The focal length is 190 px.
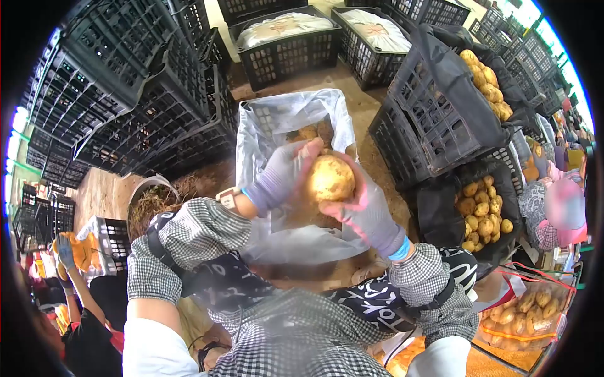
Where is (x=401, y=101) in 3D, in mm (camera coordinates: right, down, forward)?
(320, -304, 541)

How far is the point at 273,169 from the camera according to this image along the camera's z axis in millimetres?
268

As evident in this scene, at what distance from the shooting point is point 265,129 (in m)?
0.755

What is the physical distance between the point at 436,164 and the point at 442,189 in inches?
3.48

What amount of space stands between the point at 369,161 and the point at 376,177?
0.080m

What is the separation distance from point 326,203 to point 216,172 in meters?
0.734

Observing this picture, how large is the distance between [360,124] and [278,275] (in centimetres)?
77.2

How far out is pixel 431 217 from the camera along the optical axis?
0.522 meters

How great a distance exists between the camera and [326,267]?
2.474ft

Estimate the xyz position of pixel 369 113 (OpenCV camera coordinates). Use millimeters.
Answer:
(327, -404, 896)

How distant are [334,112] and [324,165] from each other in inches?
16.02

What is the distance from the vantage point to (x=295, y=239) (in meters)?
0.605

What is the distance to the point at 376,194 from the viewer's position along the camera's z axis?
0.268 m

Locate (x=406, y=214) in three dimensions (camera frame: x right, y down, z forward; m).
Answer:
(0.440, 0.095, 0.766)

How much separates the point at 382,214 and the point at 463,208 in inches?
25.00

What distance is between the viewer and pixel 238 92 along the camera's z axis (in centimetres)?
94.1

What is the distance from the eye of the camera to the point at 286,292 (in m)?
0.428

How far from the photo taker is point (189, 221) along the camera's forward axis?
235 millimetres
